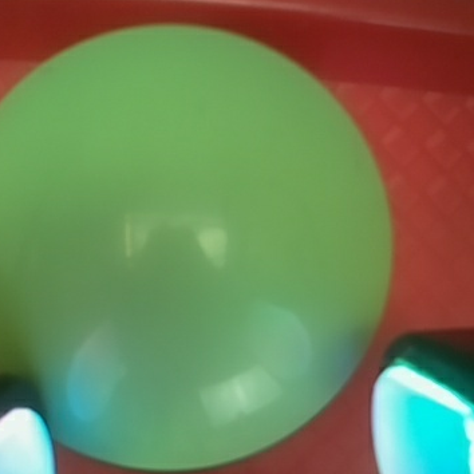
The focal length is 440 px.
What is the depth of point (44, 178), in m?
0.07
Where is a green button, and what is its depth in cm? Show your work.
Location: (166, 224)
Opposite edges: (12, 90), (332, 399)
Size in the image = sqrt((332 - 12)^2 + (399 - 90)^2) = 445 px
Physical size: about 6.9 cm
Depth = focal length * physical size / size in the image = 440 * 6.9 / 445 = 6.8 cm
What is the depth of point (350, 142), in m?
0.07
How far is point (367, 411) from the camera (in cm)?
10.1
